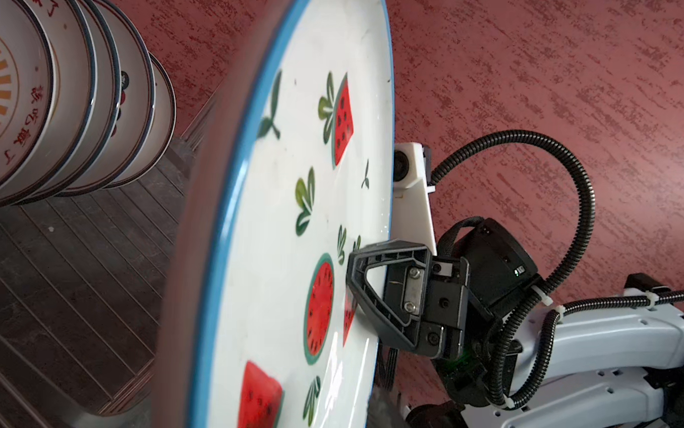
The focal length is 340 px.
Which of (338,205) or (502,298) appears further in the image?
(502,298)

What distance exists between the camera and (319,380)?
0.149m

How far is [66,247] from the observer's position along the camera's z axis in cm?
32.5

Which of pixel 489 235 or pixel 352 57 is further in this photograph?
pixel 489 235

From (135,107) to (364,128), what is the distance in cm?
24.6

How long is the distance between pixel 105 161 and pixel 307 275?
26.5cm

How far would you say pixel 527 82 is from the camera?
0.720 m

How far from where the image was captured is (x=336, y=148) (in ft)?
0.469

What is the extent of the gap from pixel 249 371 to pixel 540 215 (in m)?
0.747

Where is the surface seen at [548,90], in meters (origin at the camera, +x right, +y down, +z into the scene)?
(0.384, -0.219, 0.712)

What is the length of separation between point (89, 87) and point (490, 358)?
39.2 centimetres

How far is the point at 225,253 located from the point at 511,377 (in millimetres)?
343

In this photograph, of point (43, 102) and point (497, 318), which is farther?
point (497, 318)

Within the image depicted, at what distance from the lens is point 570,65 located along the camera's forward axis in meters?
0.704

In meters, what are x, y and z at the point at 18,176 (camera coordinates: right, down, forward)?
(-0.240, -0.026, 0.220)

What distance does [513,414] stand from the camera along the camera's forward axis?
0.391 m

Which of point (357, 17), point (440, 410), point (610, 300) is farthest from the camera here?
point (440, 410)

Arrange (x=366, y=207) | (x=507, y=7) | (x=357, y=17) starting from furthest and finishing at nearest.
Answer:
(x=507, y=7) > (x=366, y=207) > (x=357, y=17)

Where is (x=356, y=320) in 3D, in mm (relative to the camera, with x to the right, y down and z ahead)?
(8, 62, 214)

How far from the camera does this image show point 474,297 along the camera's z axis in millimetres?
303

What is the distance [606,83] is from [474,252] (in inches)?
22.75

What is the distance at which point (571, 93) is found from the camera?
2.308ft

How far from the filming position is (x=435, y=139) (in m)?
0.757
